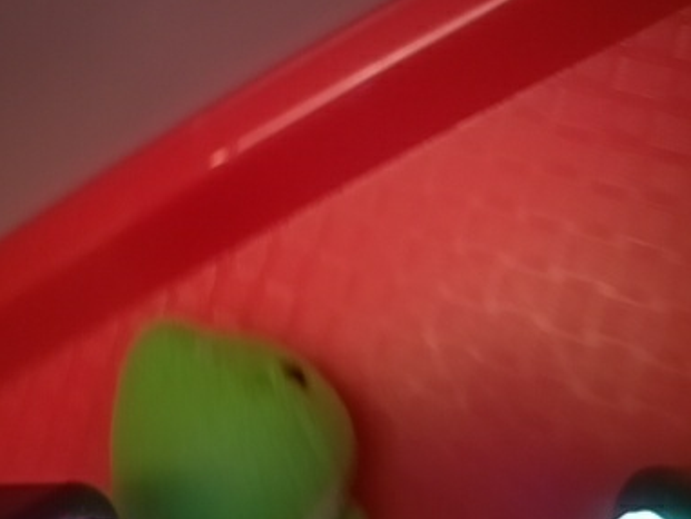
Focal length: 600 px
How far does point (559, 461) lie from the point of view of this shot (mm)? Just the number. 104
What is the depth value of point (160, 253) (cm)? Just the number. 12.4
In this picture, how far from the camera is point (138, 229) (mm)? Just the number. 122
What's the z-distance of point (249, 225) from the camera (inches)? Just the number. 4.8
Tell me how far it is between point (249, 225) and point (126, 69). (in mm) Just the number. 49
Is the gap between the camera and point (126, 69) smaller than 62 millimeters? nope
